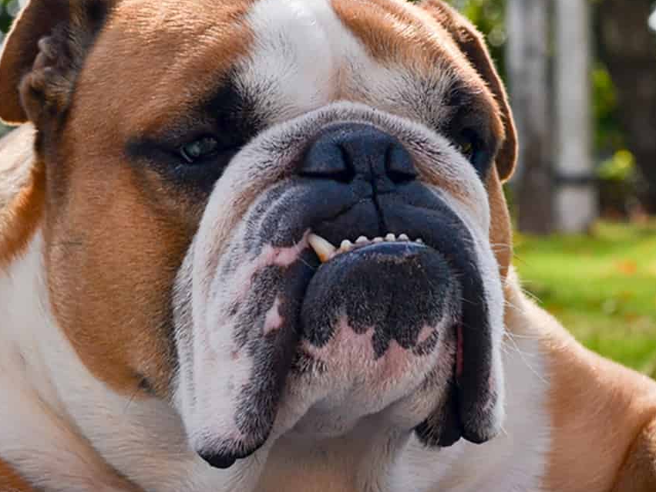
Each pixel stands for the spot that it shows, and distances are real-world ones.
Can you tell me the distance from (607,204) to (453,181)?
12057 mm

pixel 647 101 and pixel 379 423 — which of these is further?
pixel 647 101

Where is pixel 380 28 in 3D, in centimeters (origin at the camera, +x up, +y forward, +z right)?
(42, 262, 10)

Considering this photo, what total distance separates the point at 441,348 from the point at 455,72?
2.20ft

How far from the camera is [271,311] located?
213cm

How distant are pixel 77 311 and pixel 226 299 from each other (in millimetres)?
487

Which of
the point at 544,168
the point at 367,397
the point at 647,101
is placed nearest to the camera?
the point at 367,397

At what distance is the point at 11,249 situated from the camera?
2796 millimetres

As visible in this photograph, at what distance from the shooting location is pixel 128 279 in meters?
2.47

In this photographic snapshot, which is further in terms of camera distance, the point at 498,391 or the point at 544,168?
the point at 544,168

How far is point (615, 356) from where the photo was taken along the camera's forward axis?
5047mm

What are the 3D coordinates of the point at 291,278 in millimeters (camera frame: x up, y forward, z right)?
(-51, 2129, -56)

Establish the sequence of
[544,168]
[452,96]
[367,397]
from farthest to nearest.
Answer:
[544,168], [452,96], [367,397]

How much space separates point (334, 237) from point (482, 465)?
0.78 meters

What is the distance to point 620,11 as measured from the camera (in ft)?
44.5

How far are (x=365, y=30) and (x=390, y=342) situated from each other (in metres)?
0.73

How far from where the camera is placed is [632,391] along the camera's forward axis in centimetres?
297

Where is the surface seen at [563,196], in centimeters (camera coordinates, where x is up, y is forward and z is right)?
(39, 1069, 185)

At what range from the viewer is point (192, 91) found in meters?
2.43

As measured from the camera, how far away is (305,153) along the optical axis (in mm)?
2263

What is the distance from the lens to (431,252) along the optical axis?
2137 mm

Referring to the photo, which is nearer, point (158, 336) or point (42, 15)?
point (158, 336)

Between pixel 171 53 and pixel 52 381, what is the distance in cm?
67
